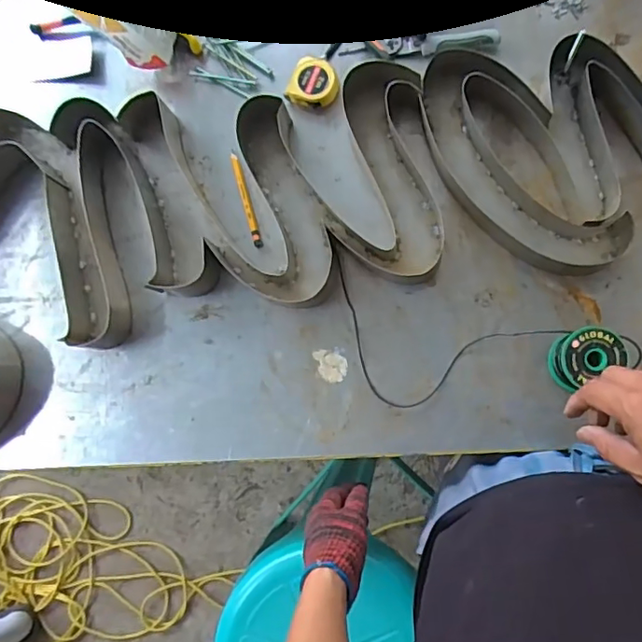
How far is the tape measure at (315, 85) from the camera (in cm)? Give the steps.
Edges: (285, 88), (339, 88)
True span parallel to the image plane ≈ 7.0 cm
Apparent span = 339 − 285 = 54 px
Focal length ≈ 550 px
Depth = focal length × true span ÷ apparent span = 550 × 7.0 ÷ 54 = 71.3 cm
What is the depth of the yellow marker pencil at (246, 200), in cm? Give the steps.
Edges: (233, 153), (259, 247)
True span parallel to the image plane ≈ 12.5 cm
Apparent span = √((259 − 233)² + (247 − 153)²) = 98 px
Depth = focal length × true span ÷ apparent span = 550 × 12.5 ÷ 98 = 70.2 cm
